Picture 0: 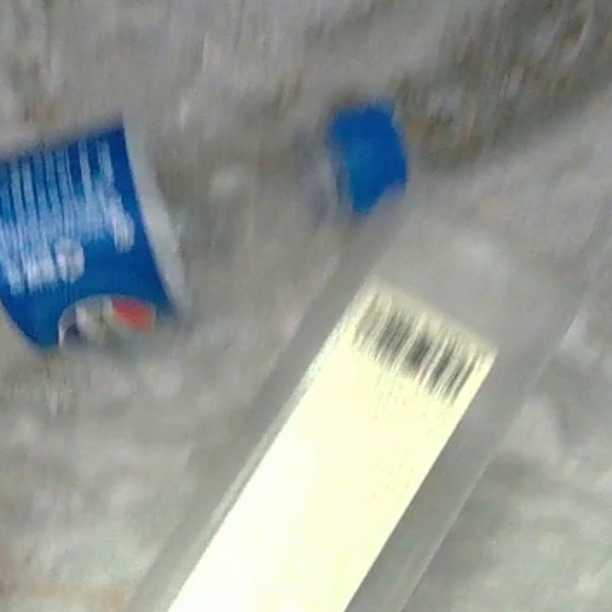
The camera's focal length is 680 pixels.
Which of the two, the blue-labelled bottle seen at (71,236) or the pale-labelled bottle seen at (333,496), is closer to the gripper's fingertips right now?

The pale-labelled bottle

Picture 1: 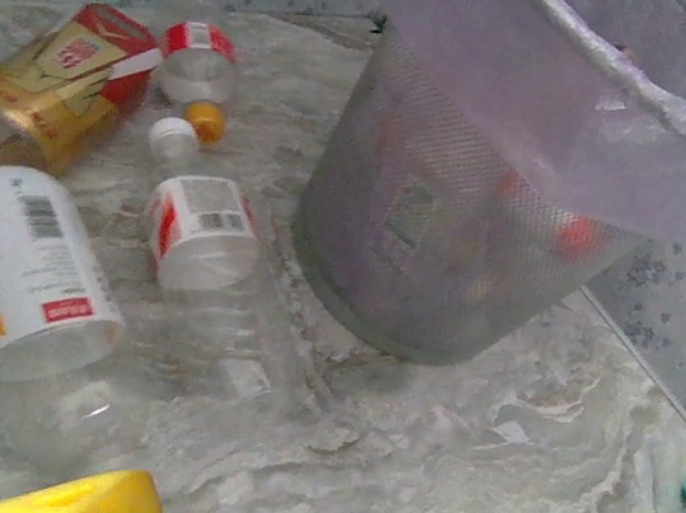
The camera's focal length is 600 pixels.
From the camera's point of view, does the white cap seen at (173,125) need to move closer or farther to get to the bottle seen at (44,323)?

Closer

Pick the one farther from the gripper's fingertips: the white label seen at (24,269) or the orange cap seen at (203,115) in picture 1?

The orange cap

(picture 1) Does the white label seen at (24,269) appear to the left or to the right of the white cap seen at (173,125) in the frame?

Left

